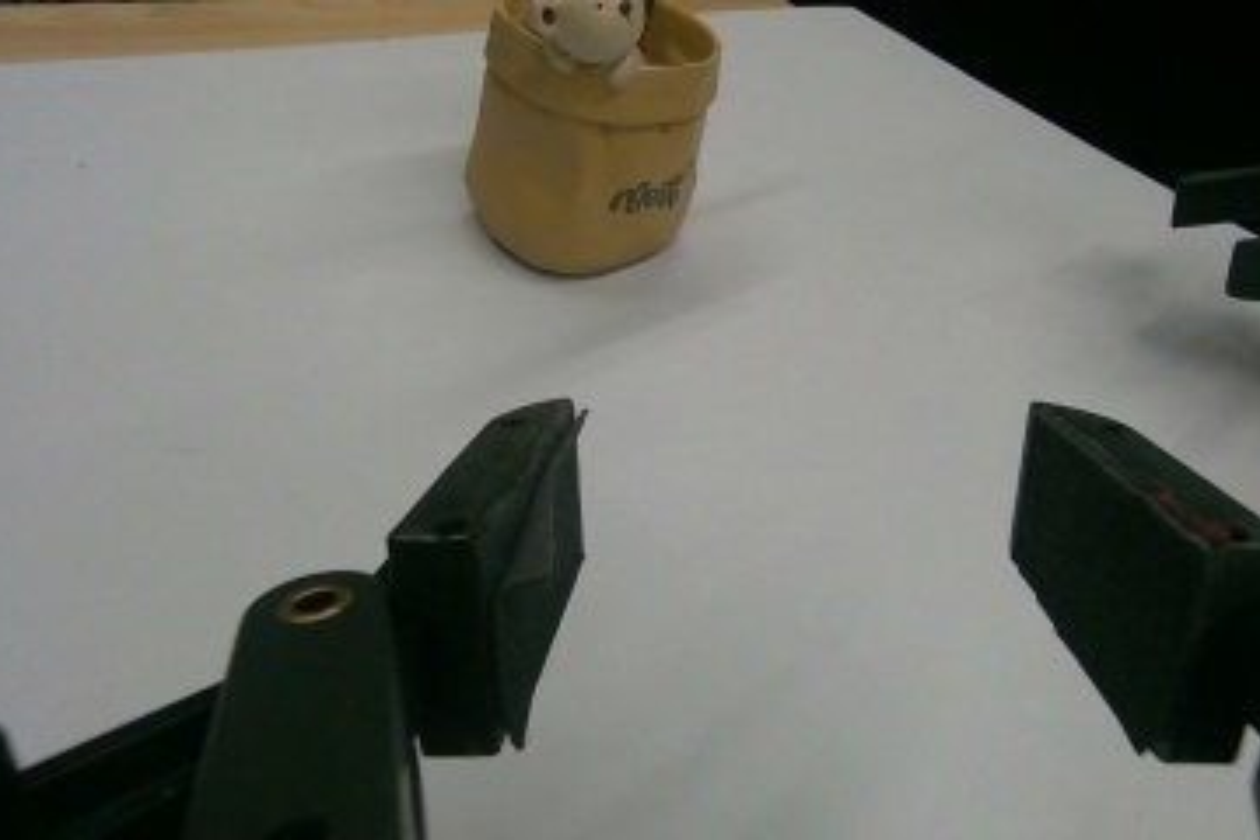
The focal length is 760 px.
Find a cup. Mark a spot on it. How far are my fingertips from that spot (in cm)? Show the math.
Where the fingertips would meet: at (789, 471), depth ≈ 11.4 cm
Cup: at (593, 159), depth ≈ 24.7 cm
Forward = object depth − fingertip depth = 24.7 − 11.4 = 13.3 cm
Right of the fingertips ≈ -5.2 cm
Down from the fingertips ≈ -9.2 cm
Total distance = √(forward² + right² + down²) = √(13.3² + (-5.2)² + (-9.2)²) = 17.0 cm
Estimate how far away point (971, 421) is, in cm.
28.3
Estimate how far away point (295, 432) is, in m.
0.205
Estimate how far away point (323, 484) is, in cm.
19.6
